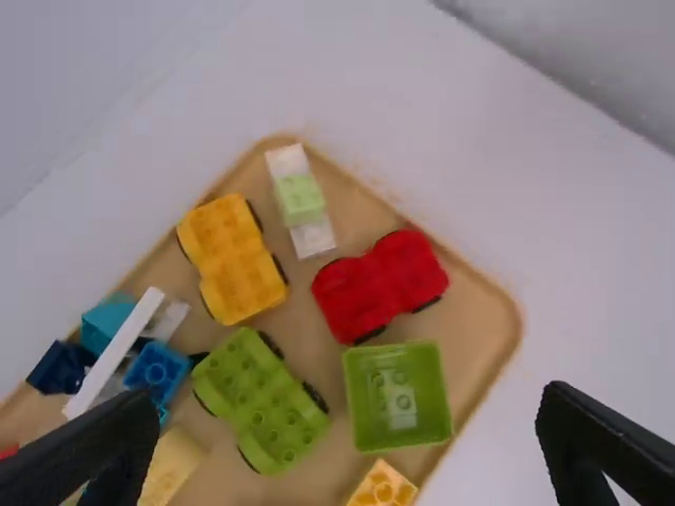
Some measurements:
is the green hollow block at (398, 396) further away than 4 inches from cam
Format: JSON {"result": true}
Tell me the distance between the orange-yellow block at (382, 488) and the green hollow block at (398, 396). (Unit: inches) Format: JSON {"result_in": 2.4}
So how far away from us is the spot at (474, 75) in this picture, in inches? Format: JSON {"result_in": 15.8}
Which lies at a shorter distance from the camera: the spot at (585, 477) or the orange-yellow block at (382, 488)? Format: JSON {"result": "spot at (585, 477)"}
Please tell me the depth of the spot at (195, 368) as seen from the camera. (Unit: inches) Format: JSON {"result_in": 11.6}
